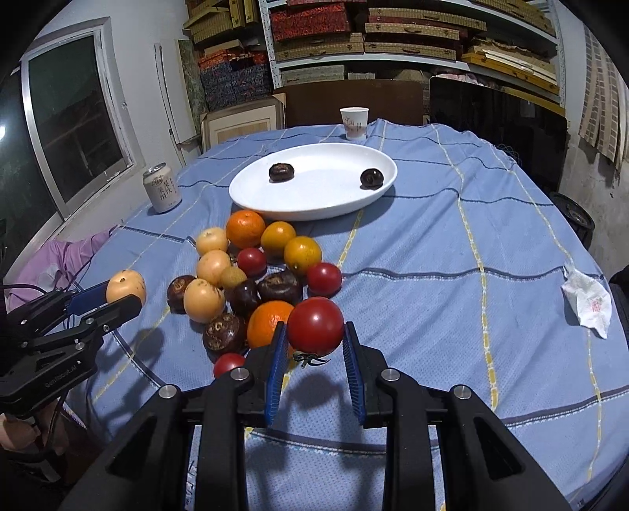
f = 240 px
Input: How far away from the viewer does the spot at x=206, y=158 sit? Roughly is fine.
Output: roughly 593 millimeters
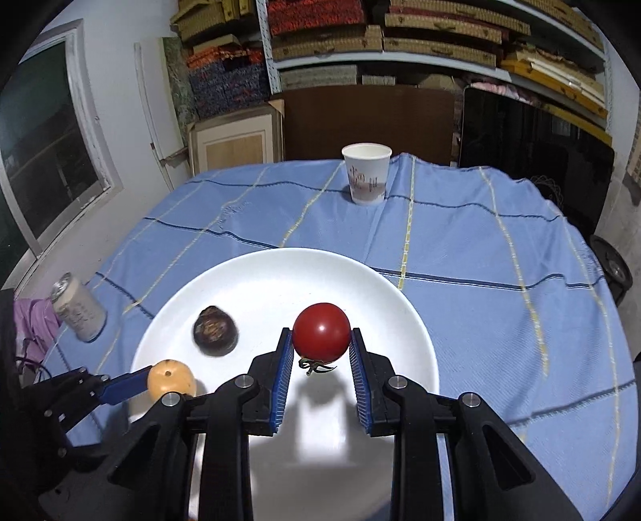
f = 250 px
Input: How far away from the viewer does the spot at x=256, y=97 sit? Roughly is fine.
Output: roughly 1089 millimeters
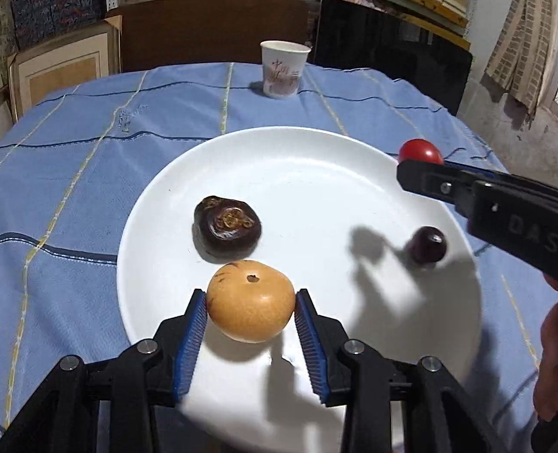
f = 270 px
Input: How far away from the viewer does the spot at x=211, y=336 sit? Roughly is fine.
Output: roughly 139 millimeters
